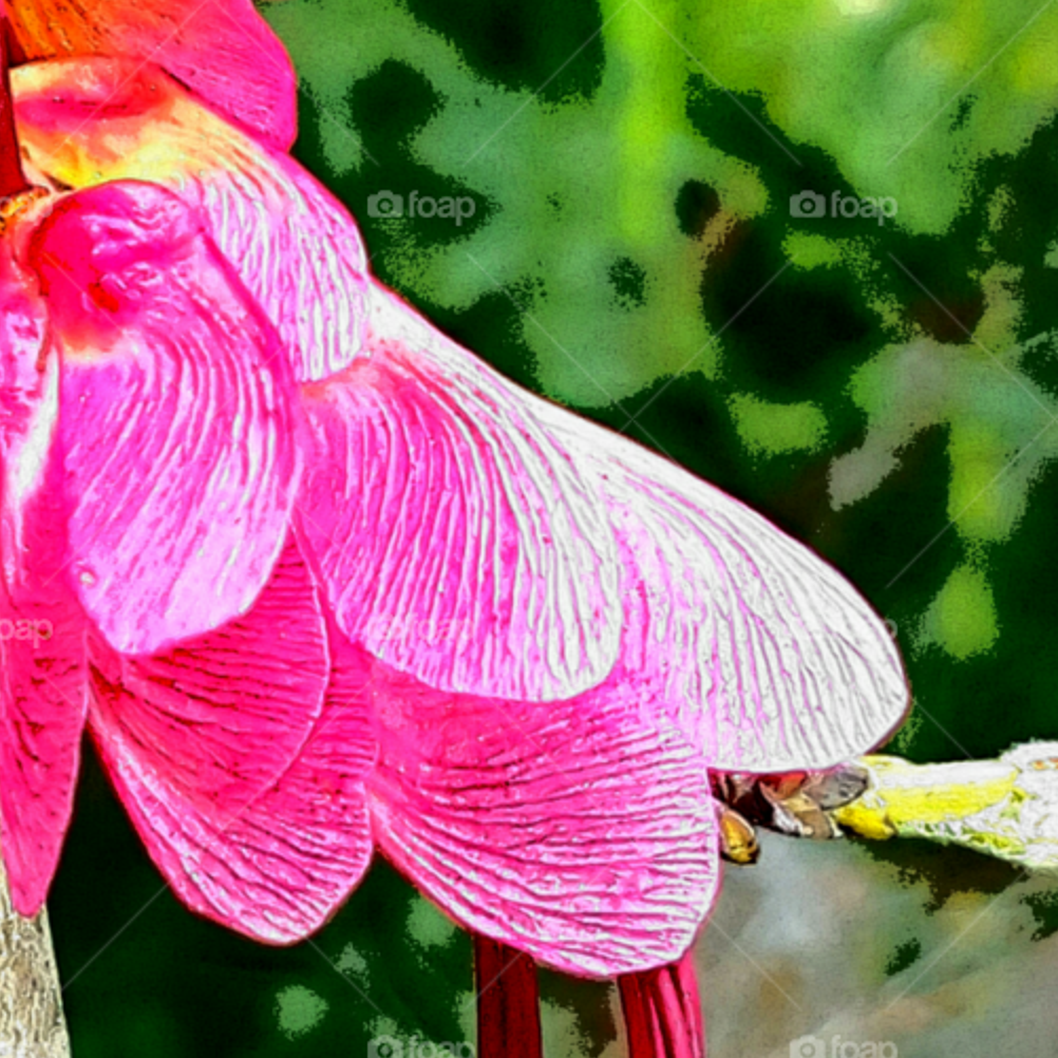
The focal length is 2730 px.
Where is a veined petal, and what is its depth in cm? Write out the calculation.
Position in the image: (20, 573)
Edge pixels: (3, 275), (41, 902)
Apparent span = sqrt((41 - 3)**2 + (902 - 275)**2) = 628 px
Actual span ~ 2.4 cm
Distance from the camera = focal length * actual span / apparent span = 2730 * 2.4 / 628 = 10.4 cm
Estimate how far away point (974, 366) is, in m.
0.147
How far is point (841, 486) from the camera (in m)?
0.147
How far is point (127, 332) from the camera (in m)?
0.102
